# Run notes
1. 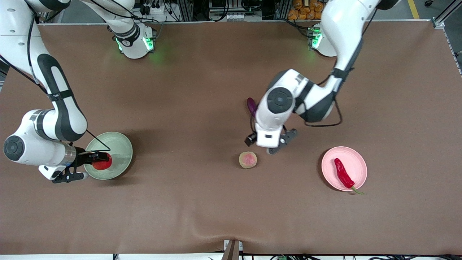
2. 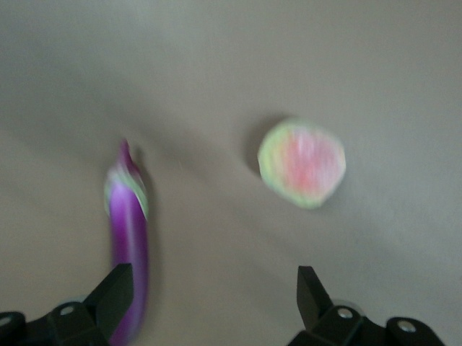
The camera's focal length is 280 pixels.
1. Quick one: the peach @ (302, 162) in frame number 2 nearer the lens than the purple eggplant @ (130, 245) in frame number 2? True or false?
True
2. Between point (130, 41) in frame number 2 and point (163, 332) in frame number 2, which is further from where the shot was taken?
Point (163, 332) in frame number 2
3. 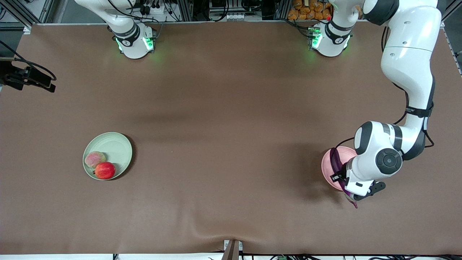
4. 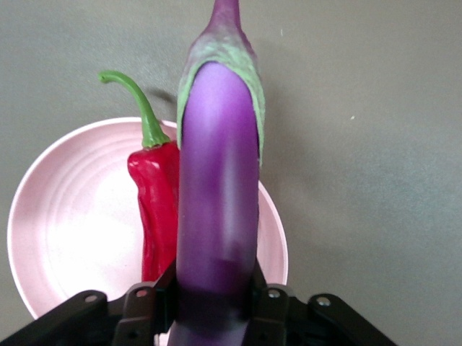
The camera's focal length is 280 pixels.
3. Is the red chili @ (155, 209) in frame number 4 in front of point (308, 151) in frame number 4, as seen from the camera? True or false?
True
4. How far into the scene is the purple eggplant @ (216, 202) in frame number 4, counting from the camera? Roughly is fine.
4 inches
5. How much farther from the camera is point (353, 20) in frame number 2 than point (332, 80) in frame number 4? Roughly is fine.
3 inches
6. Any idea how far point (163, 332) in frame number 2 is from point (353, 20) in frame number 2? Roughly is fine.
16 inches
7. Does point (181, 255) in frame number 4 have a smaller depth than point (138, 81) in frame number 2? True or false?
True
